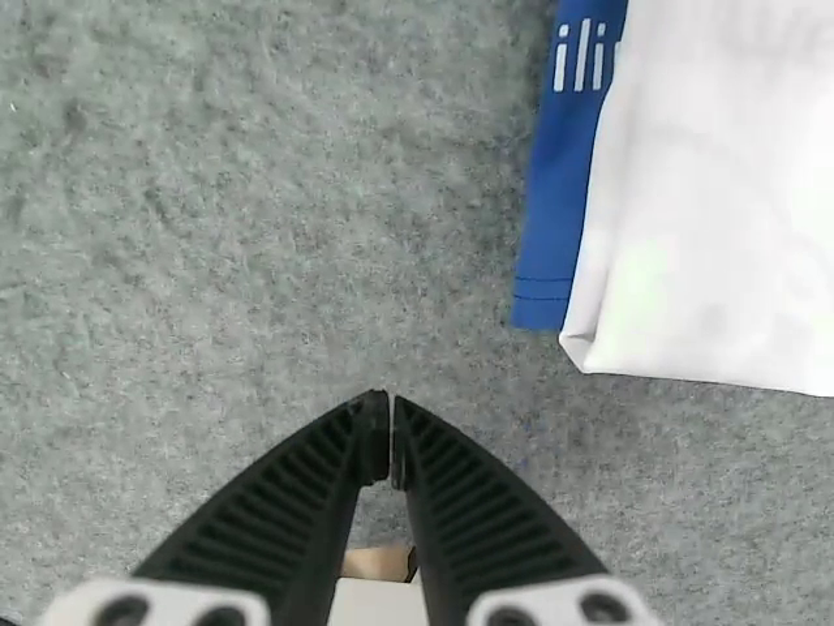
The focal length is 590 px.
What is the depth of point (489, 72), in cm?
19.6
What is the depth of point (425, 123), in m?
0.202
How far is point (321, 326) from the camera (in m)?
0.231
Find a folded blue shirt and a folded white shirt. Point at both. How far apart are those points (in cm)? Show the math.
Folded blue shirt: pixel (574, 171), depth ≈ 17.6 cm
Folded white shirt: pixel (717, 196), depth ≈ 16.2 cm
Difference across the image ≈ 3.7 cm
Depth difference = 17.6 − 16.2 = 1.4 cm
Distance = √(difference across the image² + depth difference²) = √(3.7² + 1.4²) = 4.0 cm
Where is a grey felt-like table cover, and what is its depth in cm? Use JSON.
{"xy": [197, 196], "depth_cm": 21.3}
